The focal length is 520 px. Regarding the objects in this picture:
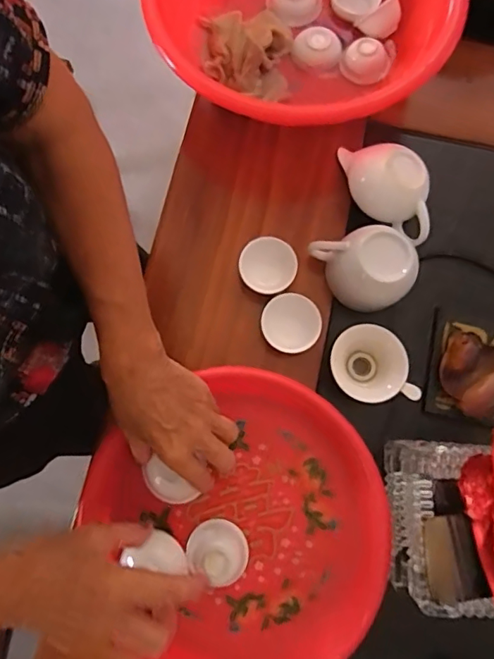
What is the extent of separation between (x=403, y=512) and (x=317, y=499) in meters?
0.072

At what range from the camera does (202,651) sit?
0.451 meters

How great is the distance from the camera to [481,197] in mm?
536

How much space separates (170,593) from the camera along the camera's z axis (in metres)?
0.378

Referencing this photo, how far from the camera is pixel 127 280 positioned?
0.376m

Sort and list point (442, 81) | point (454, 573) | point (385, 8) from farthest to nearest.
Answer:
point (442, 81)
point (385, 8)
point (454, 573)

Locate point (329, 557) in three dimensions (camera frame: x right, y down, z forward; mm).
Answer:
(71, 196, 477)

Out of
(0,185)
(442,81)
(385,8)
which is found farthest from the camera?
(442,81)

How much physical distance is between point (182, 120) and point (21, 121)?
1204mm

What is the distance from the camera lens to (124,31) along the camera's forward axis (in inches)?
54.28

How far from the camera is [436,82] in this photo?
62.7 cm

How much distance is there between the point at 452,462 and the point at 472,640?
16.4 centimetres

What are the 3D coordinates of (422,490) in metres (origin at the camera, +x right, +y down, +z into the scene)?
(0.147, 0.134, 0.462)

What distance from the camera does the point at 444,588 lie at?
0.424 metres

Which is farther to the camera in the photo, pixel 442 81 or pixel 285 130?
pixel 442 81

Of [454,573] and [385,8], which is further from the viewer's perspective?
[385,8]

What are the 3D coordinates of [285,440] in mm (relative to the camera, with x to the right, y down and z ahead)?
(34, 100, 492)

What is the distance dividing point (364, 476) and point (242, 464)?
0.107 meters

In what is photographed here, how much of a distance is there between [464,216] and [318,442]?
0.896 feet

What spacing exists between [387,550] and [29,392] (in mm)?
320

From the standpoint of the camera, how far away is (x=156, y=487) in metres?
0.477

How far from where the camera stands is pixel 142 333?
393 mm

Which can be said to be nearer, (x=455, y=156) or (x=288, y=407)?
(x=288, y=407)
